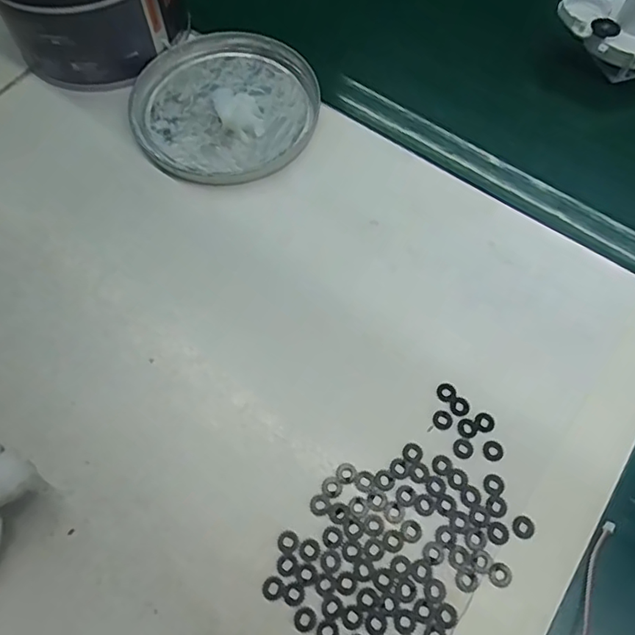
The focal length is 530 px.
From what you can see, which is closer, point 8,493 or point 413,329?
point 8,493

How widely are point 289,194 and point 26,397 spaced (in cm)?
19.8

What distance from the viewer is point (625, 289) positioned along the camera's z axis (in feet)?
1.036

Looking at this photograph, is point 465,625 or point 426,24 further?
point 426,24

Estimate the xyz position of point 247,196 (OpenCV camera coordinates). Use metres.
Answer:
(-0.046, -0.079, 0.344)

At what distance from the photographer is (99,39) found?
35.0 centimetres

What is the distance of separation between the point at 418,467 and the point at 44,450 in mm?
198

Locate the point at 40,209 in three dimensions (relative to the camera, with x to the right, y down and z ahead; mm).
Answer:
(-179, -70, 339)

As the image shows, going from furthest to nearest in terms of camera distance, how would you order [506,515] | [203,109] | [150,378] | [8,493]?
[203,109] → [150,378] → [506,515] → [8,493]

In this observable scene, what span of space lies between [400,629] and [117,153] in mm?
329

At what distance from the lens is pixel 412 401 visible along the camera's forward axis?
0.955 feet

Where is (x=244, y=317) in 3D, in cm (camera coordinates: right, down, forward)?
(-4.3, 0.0, 30.7)

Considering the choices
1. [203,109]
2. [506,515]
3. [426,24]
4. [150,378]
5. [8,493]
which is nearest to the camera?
[8,493]

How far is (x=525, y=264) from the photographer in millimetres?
324

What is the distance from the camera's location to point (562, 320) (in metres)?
0.309

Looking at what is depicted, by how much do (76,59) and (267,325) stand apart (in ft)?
0.765

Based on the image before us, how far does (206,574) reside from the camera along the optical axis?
254 mm

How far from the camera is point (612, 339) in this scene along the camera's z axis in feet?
0.992

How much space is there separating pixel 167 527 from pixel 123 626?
0.148ft

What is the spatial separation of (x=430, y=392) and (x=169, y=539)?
0.155 meters

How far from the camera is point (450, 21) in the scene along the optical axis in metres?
1.894

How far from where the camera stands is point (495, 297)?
0.318 meters

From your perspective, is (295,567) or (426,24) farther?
(426,24)
